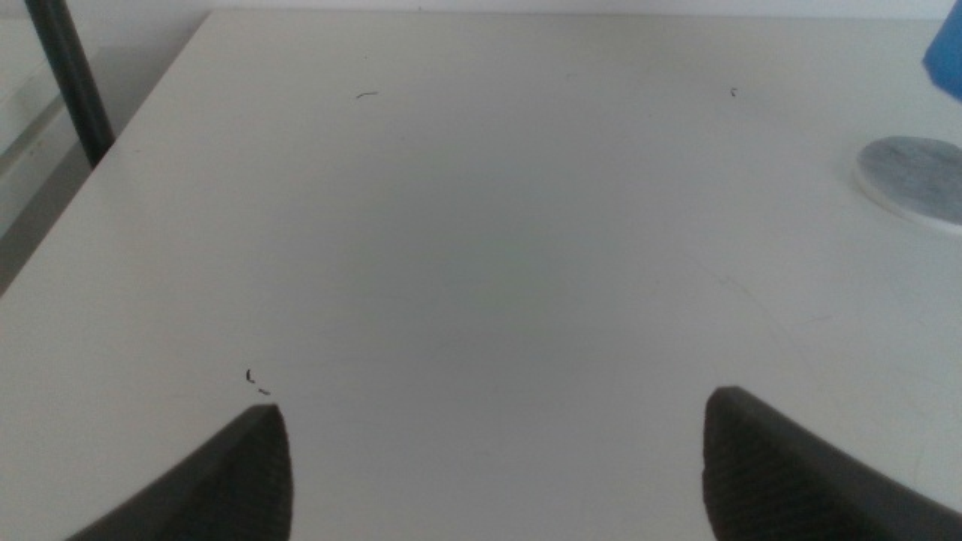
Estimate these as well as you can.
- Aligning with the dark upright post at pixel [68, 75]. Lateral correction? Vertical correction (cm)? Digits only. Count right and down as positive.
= (-22.8, -3.9)
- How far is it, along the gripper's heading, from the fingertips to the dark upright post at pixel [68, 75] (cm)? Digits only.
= 28.5
